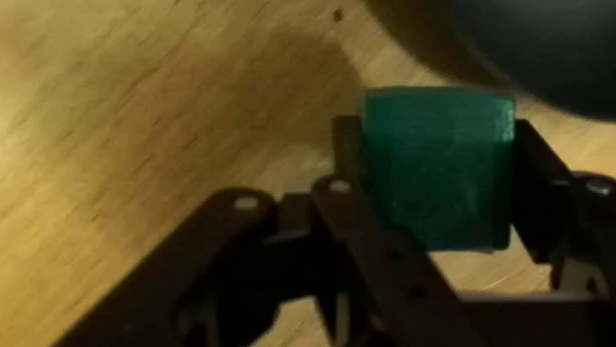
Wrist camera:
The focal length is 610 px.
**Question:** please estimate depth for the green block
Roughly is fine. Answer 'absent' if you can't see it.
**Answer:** 142 millimeters

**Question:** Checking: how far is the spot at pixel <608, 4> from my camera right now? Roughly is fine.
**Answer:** 221 millimeters

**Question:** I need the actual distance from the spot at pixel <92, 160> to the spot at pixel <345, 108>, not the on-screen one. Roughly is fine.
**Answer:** 93 millimeters

